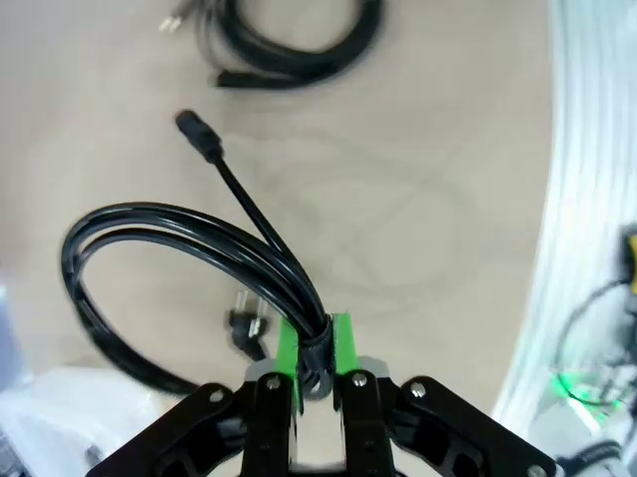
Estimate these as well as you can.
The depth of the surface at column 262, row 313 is 0.300 meters.
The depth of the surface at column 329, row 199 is 0.269 meters.
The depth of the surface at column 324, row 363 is 0.146 meters.
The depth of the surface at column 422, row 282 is 0.281 meters.
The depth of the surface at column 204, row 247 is 0.137 meters.
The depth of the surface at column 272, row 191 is 0.272 meters.
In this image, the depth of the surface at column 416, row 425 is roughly 0.095 meters.
